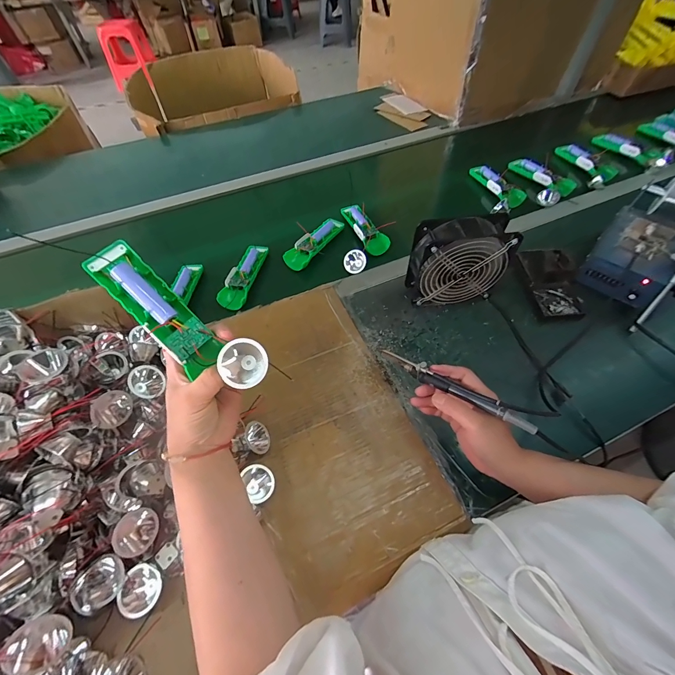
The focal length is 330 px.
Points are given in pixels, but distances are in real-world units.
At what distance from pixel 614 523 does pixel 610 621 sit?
3.17 inches

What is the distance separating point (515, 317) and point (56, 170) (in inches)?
43.12

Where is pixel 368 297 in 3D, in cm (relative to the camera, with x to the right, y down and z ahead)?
(5.7, -7.4, 60.1)

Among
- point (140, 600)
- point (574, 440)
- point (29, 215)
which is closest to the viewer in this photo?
point (140, 600)

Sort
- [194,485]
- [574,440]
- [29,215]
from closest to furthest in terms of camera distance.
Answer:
[194,485] < [574,440] < [29,215]

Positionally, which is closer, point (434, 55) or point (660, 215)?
point (660, 215)

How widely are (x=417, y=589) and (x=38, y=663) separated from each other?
1.024 feet

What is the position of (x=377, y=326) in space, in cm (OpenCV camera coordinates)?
(6.9, -2.0, 56.7)

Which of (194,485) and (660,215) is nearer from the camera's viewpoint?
(194,485)

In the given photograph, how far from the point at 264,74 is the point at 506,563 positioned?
4.876 ft

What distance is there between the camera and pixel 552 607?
216 mm

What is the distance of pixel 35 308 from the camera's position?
1.383 feet

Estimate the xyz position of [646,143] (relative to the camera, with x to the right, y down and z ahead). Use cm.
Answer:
(55.2, -34.7, 58.4)

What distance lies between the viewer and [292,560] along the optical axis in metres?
0.363

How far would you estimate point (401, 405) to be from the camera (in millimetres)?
480

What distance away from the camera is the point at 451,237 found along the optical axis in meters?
0.468

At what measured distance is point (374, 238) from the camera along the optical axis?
659 mm

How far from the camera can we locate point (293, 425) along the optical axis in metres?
0.466

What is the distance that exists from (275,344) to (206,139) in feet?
2.469

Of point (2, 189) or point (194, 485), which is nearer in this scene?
point (194, 485)

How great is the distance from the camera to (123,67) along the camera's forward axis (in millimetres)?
1938

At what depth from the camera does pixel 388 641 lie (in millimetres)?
259

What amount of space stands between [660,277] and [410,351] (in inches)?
14.66
